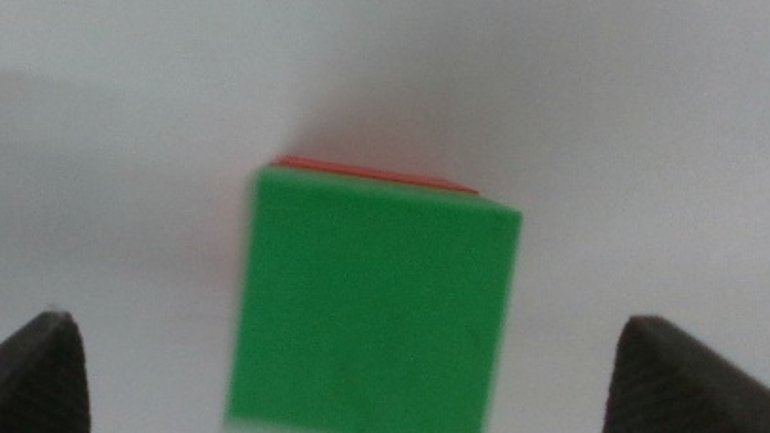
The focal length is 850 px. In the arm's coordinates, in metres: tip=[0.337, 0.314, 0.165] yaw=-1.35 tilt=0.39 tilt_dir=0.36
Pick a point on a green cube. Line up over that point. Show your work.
Green cube: at (383, 256)
Going straight down, the gripper lands at: (345, 330)
Gap right in the picture ≈ 0.007 m
Gap up in the picture ≈ 0.015 m
Picture right, in the arm's axes = (cos(yaw), sin(yaw)) = (cos(-1.35), sin(-1.35)) = (0.219, -0.976)
Picture up, in the arm's axes = (-sin(yaw), cos(yaw)) = (0.976, 0.219)
Move = gap right · picture right + gap up · picture up = 0.007 · (0.219, -0.976) + 0.015 · (0.976, 0.219) = (0.016, -0.004) m
Goal = tip + move = (0.337, 0.314) + (0.016, -0.004) = (0.353, 0.310) m
Length of the move = √(0.016² + (-0.004)²) = 0.016 m
Lined up before the move (within 0.02 m)? 0.016 < 0.02, so yes
